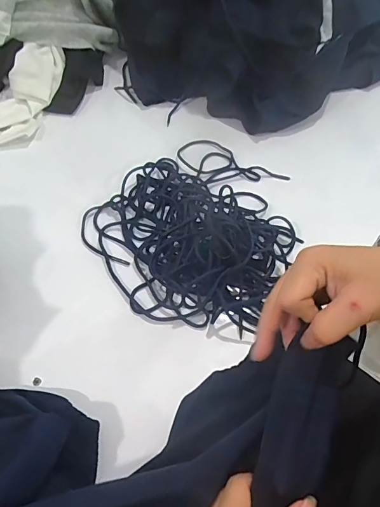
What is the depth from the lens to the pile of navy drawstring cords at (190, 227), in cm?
54.2
